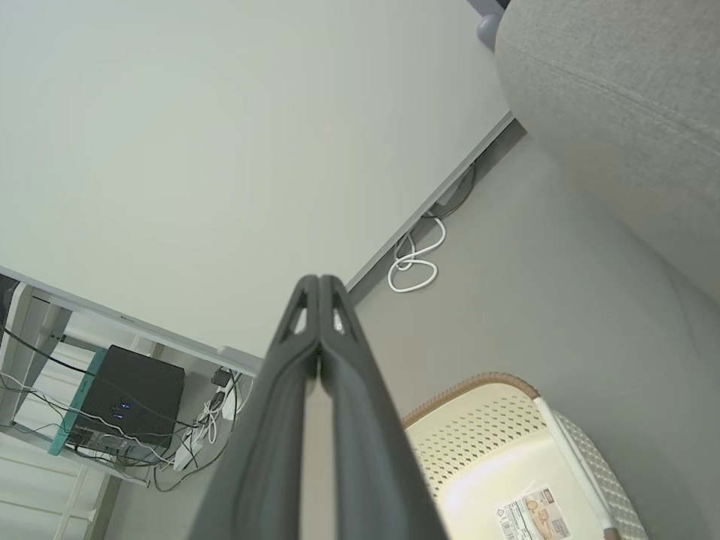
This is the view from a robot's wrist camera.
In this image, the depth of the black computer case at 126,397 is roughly 68.5 inches.
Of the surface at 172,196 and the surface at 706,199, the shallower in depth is the surface at 706,199.
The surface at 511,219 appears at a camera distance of 27.7 inches.
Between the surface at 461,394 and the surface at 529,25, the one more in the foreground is the surface at 529,25.
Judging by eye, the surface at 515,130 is 31.2 inches from the camera.
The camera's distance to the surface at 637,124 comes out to 8.7 inches.
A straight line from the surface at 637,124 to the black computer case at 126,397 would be 85.3 inches long.
